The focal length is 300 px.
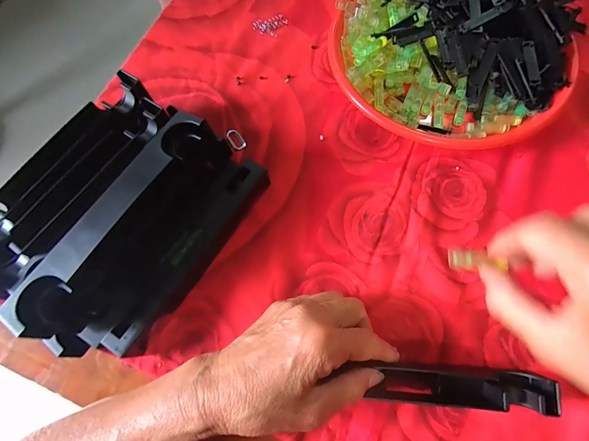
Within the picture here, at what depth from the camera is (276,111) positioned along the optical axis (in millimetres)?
341

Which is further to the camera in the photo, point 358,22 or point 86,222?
point 358,22

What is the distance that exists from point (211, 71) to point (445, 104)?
0.27m

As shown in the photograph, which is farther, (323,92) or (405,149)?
(323,92)

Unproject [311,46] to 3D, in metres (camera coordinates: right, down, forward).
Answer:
(0.021, -0.209, 0.370)

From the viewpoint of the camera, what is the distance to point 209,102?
34.8cm

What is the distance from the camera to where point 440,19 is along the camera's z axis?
0.31 metres

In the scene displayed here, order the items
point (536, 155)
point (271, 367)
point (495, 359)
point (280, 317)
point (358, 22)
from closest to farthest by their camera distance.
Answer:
point (271, 367)
point (280, 317)
point (495, 359)
point (536, 155)
point (358, 22)

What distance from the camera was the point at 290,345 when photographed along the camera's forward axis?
194 millimetres

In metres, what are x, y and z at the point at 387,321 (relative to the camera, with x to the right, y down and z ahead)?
(0.082, 0.088, 0.259)

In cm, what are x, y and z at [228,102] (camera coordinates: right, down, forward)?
(-7.3, -13.2, 34.7)

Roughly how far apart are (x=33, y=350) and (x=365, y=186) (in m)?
0.33

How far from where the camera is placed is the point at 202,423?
0.600 feet

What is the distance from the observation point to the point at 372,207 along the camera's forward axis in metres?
0.30

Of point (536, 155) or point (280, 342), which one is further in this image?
point (536, 155)

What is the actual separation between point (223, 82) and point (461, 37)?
25.3 cm

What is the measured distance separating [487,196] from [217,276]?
270 millimetres

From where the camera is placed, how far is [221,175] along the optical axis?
28.4 cm

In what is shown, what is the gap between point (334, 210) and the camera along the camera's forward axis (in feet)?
0.98

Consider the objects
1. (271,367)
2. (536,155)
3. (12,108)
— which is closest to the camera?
(271,367)

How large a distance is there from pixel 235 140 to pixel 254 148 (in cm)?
2.3

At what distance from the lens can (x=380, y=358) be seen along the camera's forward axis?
0.22m

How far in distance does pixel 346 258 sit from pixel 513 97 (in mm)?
232
